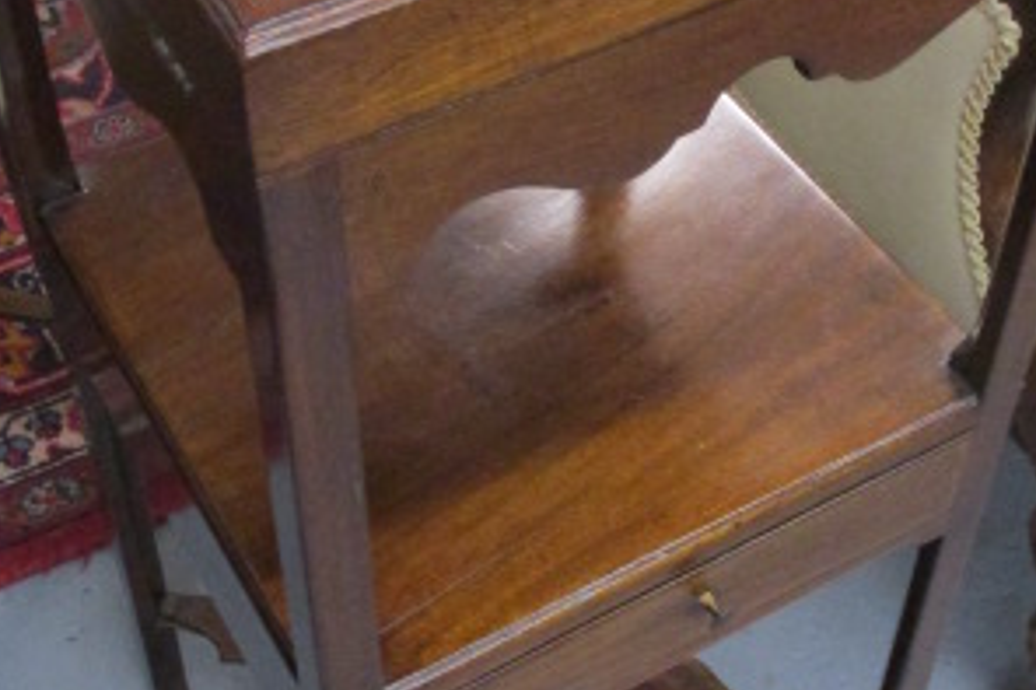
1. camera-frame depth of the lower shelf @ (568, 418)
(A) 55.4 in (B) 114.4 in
(A)
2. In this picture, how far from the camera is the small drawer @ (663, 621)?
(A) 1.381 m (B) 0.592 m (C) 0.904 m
(A)
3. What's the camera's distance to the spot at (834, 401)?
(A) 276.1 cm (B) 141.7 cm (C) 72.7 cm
(B)
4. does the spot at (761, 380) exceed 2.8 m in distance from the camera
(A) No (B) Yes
(A)
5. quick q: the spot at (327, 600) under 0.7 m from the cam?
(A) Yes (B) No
(B)
